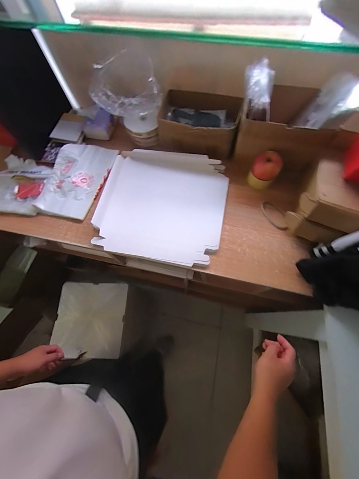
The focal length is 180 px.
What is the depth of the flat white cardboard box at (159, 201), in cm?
60.4
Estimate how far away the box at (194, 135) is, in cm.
67.4
